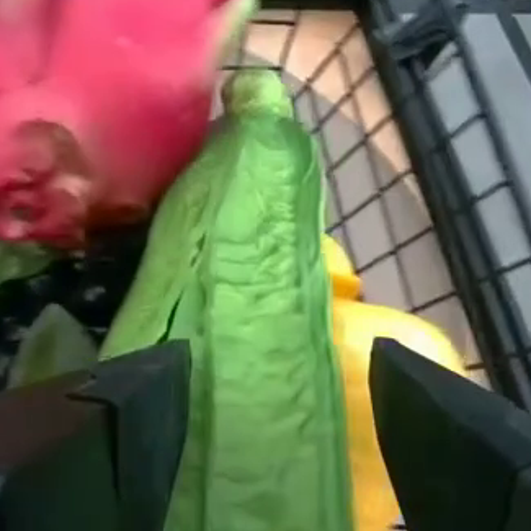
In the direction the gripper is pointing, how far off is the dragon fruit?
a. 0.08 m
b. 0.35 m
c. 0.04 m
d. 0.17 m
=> a.
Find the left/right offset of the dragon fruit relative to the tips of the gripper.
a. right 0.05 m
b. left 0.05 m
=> b.
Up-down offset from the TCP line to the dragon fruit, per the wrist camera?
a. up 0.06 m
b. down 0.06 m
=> a.
